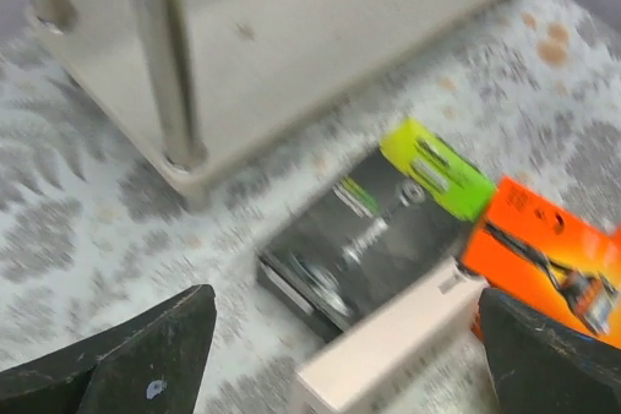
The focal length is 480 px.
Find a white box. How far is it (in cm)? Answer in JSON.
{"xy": [342, 387], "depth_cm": 25.5}
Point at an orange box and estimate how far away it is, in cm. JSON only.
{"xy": [535, 252], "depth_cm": 38.3}
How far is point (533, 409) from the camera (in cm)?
10.6
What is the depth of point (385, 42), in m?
0.425
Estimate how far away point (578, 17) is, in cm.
60.4
